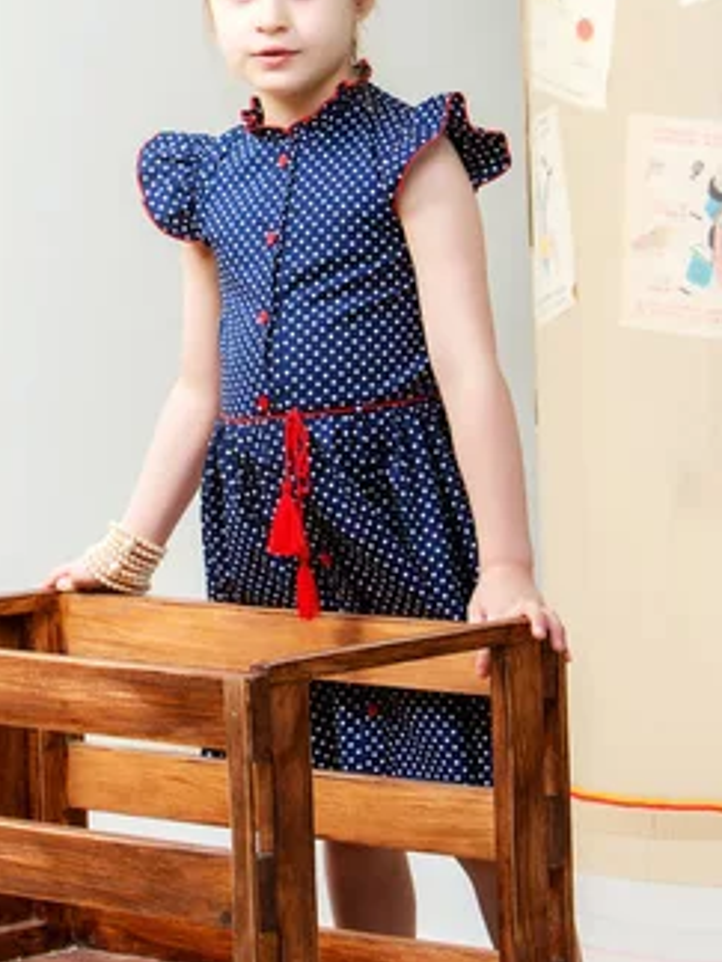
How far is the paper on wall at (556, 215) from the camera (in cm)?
323.0
